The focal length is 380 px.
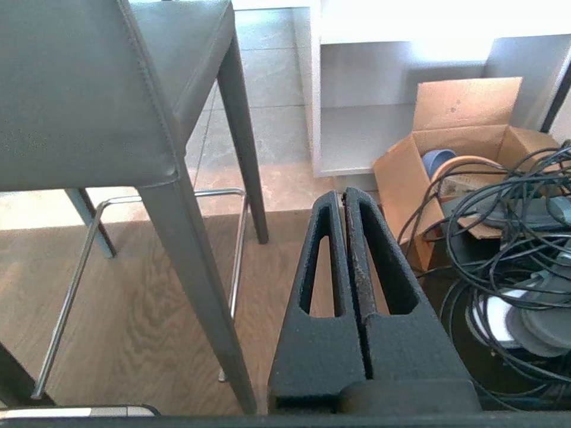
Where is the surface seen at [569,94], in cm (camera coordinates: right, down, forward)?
(64.3, -27.2, 81.5)

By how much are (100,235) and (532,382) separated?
0.911m

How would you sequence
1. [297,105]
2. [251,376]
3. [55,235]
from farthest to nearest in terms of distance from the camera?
[297,105] > [55,235] > [251,376]

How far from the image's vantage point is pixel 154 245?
1.003 meters

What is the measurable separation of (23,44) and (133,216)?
87.0cm

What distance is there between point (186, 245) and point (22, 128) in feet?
0.544

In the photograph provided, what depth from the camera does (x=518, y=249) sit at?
20.47 inches

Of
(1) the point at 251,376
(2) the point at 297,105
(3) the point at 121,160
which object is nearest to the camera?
(3) the point at 121,160

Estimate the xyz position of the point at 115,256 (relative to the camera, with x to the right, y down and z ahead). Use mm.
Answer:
(-419, 106, 984)

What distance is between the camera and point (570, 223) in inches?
21.12

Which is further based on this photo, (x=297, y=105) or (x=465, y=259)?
(x=297, y=105)

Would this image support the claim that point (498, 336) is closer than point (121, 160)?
No

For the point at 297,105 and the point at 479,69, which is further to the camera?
the point at 297,105

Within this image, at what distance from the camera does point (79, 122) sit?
29.6cm

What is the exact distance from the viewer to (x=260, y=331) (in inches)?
31.54

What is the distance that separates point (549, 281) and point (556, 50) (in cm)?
61.5

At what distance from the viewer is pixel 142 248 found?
996mm

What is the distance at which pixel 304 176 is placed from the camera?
3.807 feet

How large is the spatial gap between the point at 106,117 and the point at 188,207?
10.9cm

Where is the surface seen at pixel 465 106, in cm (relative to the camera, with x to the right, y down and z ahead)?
(41.3, -24.7, 84.8)

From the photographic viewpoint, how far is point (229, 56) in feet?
2.266

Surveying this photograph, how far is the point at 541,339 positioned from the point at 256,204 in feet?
2.056

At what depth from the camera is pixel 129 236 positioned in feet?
3.371
